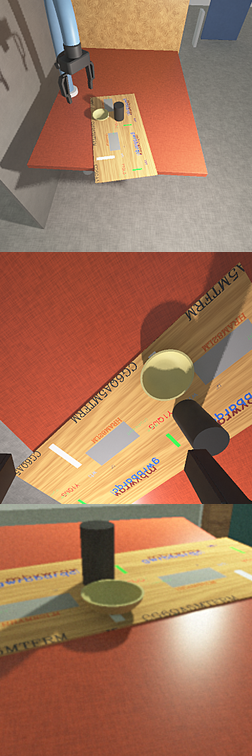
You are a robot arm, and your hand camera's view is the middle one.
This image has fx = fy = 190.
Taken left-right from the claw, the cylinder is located 13.2 cm right.
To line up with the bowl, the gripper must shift right.
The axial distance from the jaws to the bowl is 19.4 cm.
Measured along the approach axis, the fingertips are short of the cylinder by 11.9 cm.
